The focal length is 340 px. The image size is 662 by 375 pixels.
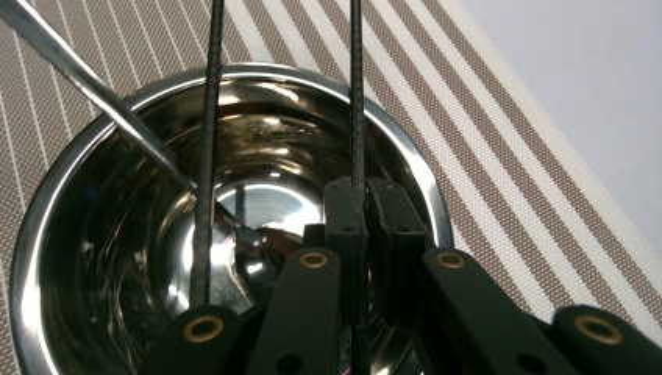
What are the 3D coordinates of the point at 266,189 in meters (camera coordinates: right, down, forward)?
(-0.030, 0.002, 0.162)

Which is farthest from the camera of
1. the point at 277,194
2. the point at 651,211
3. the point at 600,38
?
the point at 600,38

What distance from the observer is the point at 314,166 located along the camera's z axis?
15.7 cm

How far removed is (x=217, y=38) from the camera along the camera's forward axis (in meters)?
0.13

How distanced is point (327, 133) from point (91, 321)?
0.350 ft

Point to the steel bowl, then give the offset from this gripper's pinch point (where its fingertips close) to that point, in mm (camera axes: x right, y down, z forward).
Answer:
(71,194), offset (-95, -4, -3)

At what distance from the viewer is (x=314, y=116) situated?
14.0 cm

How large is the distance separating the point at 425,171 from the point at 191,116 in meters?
0.09

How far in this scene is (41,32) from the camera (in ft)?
0.34

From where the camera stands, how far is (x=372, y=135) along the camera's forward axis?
0.13m

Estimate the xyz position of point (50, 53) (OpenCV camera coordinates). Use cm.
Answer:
(-8.8, -4.2, 10.6)

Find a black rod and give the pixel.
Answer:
(356, 94)

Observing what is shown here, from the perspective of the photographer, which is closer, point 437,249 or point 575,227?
point 437,249

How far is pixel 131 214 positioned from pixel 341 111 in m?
0.09

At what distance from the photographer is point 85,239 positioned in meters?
0.11

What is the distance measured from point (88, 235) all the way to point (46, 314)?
28mm

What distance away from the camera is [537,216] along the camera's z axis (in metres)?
0.18

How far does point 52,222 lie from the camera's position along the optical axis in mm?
104

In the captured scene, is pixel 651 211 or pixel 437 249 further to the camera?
pixel 651 211
